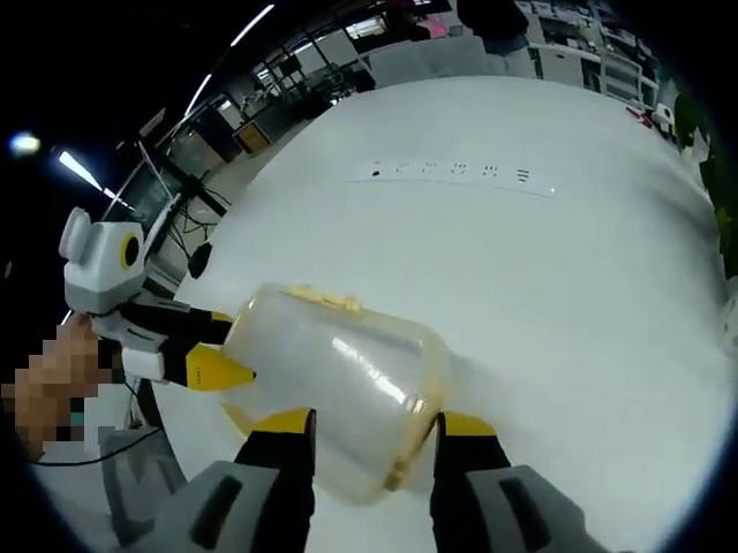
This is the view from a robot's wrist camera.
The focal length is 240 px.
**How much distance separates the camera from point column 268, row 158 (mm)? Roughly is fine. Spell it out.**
three thousand fifty-five millimetres

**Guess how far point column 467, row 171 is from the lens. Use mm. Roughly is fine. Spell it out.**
two hundred sixty-nine millimetres

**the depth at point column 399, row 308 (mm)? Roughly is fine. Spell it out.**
two hundred twenty millimetres

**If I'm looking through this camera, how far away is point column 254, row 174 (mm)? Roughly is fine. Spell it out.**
two thousand nine hundred one millimetres

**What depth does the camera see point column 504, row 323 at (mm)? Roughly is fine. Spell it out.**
one hundred seventy-four millimetres

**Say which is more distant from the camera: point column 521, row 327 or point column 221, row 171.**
point column 221, row 171

